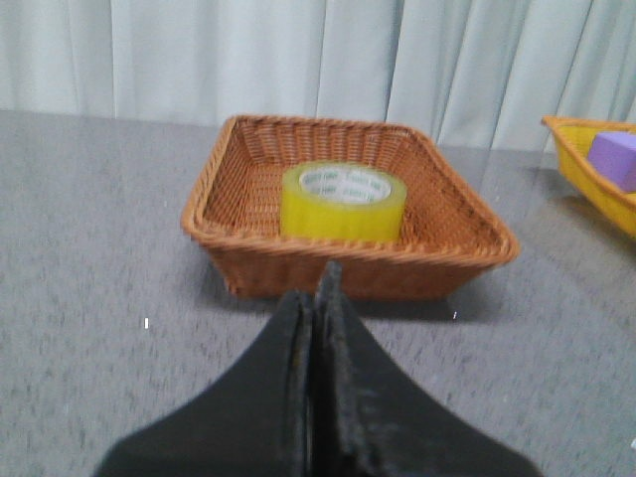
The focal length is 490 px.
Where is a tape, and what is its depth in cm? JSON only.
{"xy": [345, 214], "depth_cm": 38.3}
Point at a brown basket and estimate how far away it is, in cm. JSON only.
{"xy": [453, 238], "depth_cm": 42.2}
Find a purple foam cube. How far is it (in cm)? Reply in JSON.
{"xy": [612, 151], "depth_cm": 62.0}
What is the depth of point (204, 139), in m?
0.720
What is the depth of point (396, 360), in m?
0.324
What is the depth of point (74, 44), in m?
0.715
